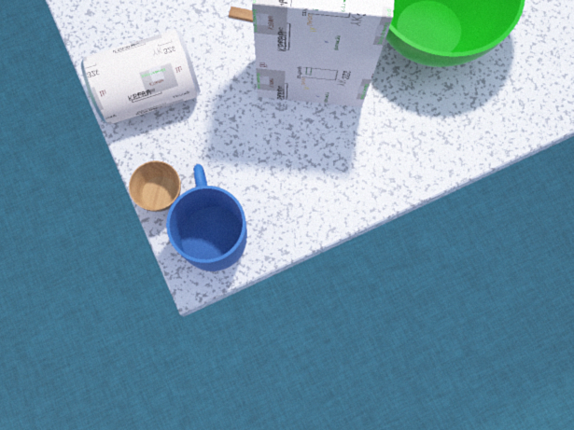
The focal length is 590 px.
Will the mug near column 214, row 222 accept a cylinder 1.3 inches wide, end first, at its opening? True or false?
True
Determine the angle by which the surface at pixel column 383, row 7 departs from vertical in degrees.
Around 90°
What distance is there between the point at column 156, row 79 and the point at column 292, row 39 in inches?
Around 6.0 inches
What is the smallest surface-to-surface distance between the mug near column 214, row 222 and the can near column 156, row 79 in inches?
Around 3.1 inches
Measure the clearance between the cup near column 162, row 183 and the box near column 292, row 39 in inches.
Around 5.1 inches
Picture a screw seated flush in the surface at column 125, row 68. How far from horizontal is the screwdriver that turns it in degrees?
Around 81°
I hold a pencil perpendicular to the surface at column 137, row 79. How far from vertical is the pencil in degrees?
Around 31°
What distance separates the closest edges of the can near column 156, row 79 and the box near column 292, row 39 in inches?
Around 2.4 inches
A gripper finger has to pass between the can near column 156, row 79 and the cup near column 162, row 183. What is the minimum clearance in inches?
Around 2.3 inches
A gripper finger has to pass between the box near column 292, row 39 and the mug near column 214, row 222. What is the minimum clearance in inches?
Around 4.4 inches
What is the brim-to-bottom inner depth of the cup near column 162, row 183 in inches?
Around 1.2 inches
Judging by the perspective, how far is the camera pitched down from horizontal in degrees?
Around 76°
